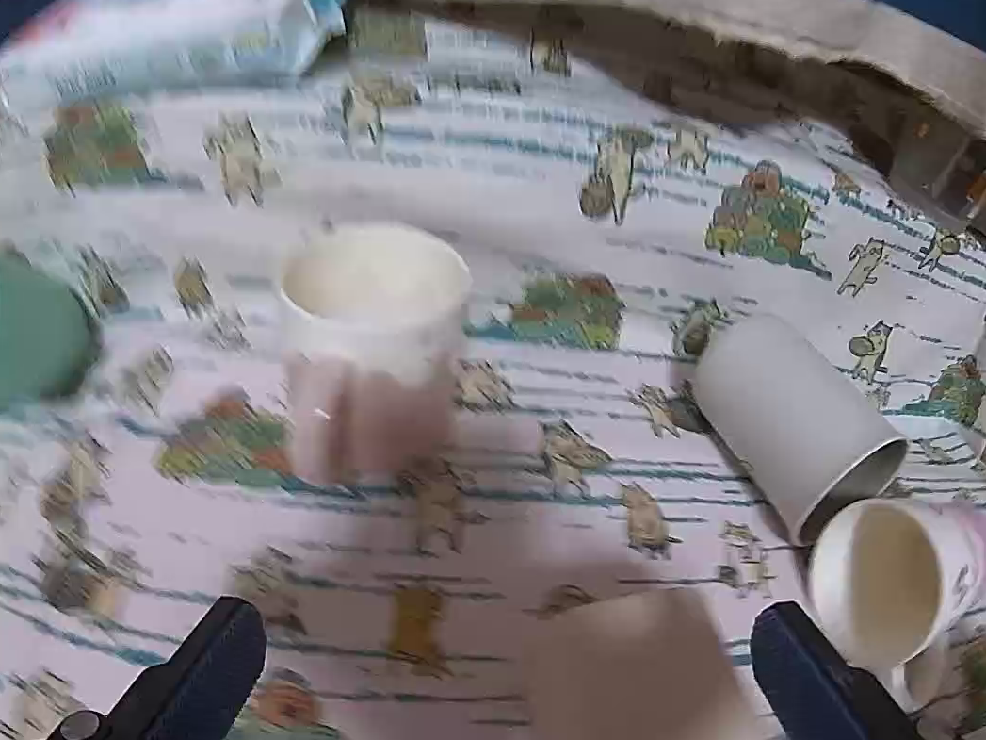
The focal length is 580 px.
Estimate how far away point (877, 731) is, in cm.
6.1
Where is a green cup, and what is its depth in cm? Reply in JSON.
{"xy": [12, 335], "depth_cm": 22.5}
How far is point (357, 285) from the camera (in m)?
0.256
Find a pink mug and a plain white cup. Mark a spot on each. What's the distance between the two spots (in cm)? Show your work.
Pink mug: at (373, 297), depth: about 26.2 cm
Plain white cup: at (813, 441), depth: about 24.6 cm
Offset in the image plane: about 21.7 cm
Depth offset = 26.2 - 24.6 = 1.6 cm
Total distance = sqrt(offset in the image plane^2 + depth offset^2) = sqrt(21.7^2 + 1.6^2) = 21.8 cm
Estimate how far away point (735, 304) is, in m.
0.348
